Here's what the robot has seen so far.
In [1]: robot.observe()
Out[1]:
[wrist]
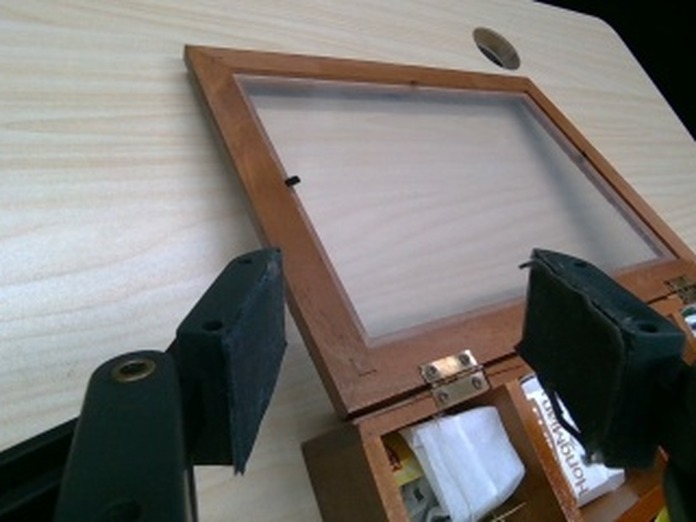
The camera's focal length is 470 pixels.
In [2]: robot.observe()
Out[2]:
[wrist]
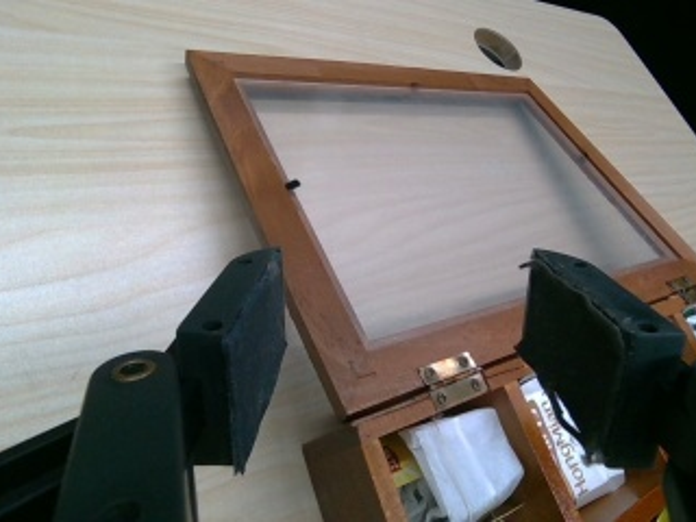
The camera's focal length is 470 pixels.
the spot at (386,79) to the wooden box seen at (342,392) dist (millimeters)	211
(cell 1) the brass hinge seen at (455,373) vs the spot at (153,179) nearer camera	brass hinge seen at (455,373)
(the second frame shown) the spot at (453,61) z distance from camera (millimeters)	356
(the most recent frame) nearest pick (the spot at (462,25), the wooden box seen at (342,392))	wooden box seen at (342,392)
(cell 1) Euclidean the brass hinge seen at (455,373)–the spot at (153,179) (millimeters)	149
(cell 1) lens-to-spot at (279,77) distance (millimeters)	260
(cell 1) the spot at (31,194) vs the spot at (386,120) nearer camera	spot at (31,194)
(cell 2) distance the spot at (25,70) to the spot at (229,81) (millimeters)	86
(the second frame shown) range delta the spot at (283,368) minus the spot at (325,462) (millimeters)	31
